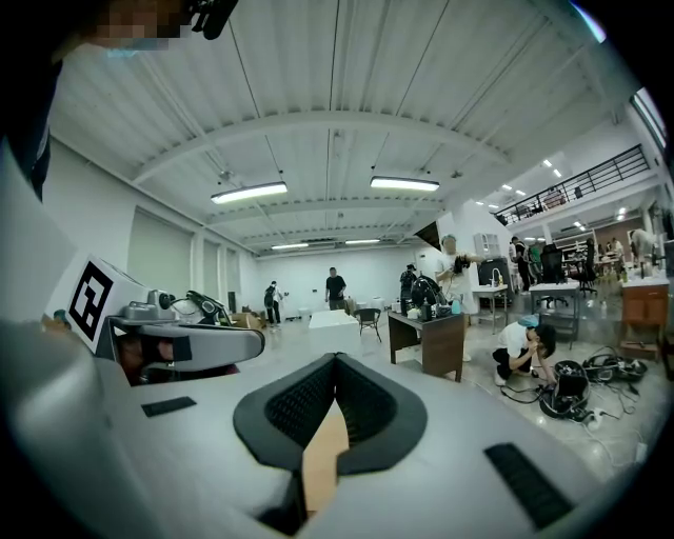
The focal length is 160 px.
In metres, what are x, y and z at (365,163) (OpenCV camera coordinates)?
(0.438, -1.643, 2.077)

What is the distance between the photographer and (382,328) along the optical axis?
11.774 feet

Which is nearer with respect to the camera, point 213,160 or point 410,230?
point 213,160

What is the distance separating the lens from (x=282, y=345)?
9.830 ft

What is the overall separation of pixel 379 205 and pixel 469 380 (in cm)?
327.7

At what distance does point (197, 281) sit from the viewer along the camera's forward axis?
2.615 metres

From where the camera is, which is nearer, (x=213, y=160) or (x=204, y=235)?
(x=213, y=160)

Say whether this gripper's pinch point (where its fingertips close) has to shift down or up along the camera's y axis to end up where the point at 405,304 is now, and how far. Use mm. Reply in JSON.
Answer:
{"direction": "down", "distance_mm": 279}

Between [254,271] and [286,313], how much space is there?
5.597 feet

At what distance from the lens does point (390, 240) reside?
4.979 metres

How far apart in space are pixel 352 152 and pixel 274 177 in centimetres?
122.9

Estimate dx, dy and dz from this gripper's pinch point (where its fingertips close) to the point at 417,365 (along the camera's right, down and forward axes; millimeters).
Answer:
(1034, 1126, 1610)

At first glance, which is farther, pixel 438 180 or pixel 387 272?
pixel 387 272

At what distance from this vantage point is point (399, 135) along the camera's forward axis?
1526mm

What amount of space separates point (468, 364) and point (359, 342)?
1.478 m

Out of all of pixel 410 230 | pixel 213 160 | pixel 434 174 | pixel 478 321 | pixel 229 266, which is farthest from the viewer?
pixel 410 230

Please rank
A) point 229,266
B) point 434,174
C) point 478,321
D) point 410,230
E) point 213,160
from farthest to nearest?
point 410,230
point 229,266
point 478,321
point 434,174
point 213,160

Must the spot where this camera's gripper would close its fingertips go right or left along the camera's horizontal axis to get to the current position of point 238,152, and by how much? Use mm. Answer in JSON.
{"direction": "left", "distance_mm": 1212}

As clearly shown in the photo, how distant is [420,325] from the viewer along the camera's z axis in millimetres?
1195

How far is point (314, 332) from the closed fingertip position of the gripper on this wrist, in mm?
2235

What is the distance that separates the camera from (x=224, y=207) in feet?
8.684

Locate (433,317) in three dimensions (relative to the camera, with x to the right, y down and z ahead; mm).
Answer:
(848, 389, 1238)

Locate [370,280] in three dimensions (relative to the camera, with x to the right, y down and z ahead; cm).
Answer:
(107.9, 24.2, 503.9)

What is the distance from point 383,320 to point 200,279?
15.438ft

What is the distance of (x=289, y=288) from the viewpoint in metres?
4.775

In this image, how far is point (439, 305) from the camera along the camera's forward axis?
1.255 m

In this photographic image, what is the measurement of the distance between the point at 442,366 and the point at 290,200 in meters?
3.425
